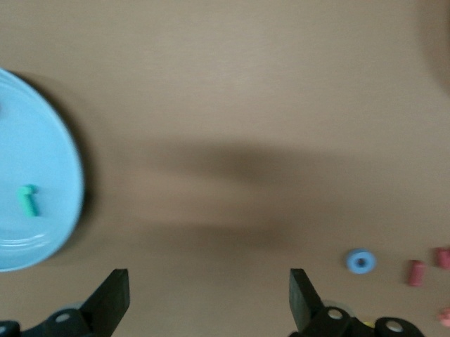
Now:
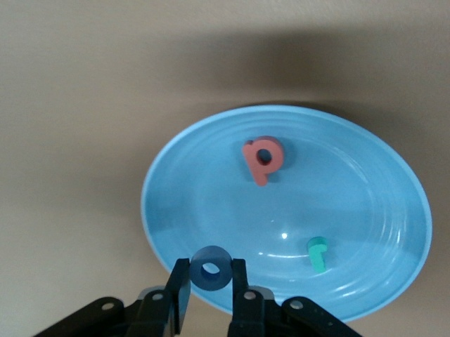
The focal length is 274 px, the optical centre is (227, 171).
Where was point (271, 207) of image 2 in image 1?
out of view
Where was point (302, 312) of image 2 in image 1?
on the gripper
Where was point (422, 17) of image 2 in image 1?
[72, 34]
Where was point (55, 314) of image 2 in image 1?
out of view
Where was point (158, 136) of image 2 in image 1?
out of view
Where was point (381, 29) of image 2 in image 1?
[52, 36]
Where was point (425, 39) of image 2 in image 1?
[76, 47]
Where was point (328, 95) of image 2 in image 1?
[26, 72]
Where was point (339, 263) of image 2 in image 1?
[45, 211]
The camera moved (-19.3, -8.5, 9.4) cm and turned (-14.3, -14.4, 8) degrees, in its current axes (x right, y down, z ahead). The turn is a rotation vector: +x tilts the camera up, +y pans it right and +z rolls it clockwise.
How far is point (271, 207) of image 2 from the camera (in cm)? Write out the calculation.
Match in image 1: out of view, so can't triangulate
Estimated depth ≈ 20.3 cm
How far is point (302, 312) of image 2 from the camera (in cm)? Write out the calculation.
Match in image 1: it moves with the camera, so can't triangulate
Estimated depth ≈ 10.3 cm
